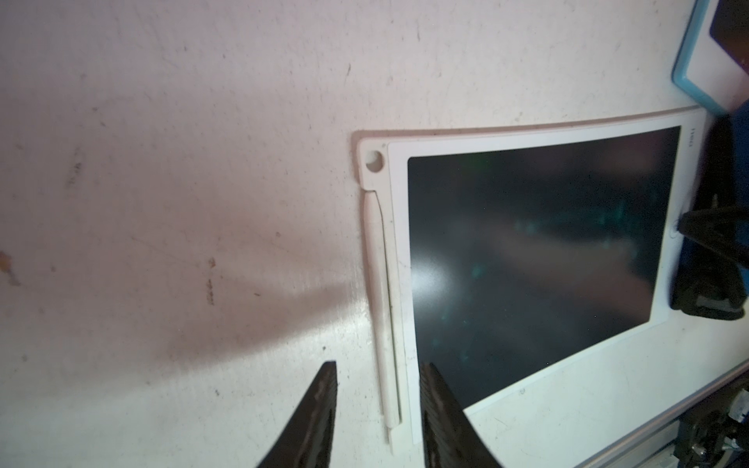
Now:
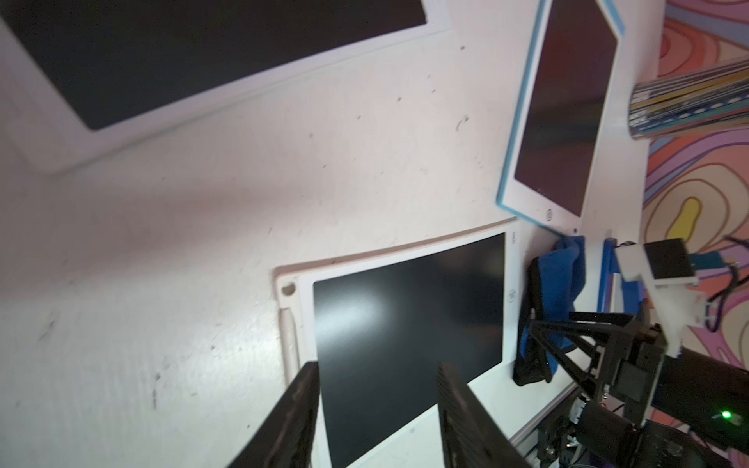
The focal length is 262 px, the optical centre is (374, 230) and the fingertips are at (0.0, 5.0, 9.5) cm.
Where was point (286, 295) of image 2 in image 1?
[371, 172]
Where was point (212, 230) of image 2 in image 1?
[271, 57]
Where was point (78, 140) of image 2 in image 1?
out of view
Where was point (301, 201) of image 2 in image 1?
[392, 29]
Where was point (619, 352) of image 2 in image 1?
out of view
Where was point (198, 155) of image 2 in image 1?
out of view
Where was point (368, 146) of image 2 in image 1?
out of view
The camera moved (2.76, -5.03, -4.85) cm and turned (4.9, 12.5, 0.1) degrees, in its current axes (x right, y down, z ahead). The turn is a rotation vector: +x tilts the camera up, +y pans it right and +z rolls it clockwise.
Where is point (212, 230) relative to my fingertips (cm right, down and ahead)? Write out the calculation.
In image 1: (271, 57)
Lens distortion: small
With the camera's turn undone = (271, 57) rotated by (-4.9, -12.5, -0.1) degrees = (205, 70)
Disparity in y = 70 − 230 = -160 px
Pixels from centre = 70 − 230 = -160 px
Depth = (focal length × move down − pixels from centre × move ahead) / disparity = (262 × (-5.03) − (-160) × (-4.85)) / (-160) = (-1317.86 − 776) / (-160) = -2093.86 / (-160) = 13.1 cm
Right of the camera = (x − centre x) × depth / focal length = (212 − 374) × 13.1 / 262 = -8.1 cm
Down from the camera = (y − centre y) × depth / focal length = (230 − 230) × 13.1 / 262 = 0.0 cm
From the fingertips = (right, down, depth) − fingertips = (-8.1, 0.0, 13.1) − (0.0, 5.0, 9.5) = (-8.1, -5.0, 3.6) cm
Between the fingers? no
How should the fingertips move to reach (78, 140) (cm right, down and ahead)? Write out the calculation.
In image 1: out of view, so can't triangulate
Depth ≈ 10.8 cm
Right of the camera ≈ -12.3 cm
Down from the camera ≈ -3.5 cm
From the fingertips = (right, down, depth) − fingertips = (-12.3, -3.5, 10.8) − (0.0, 5.0, 9.5) = (-12.3, -8.5, 1.3) cm
Between the fingers? no
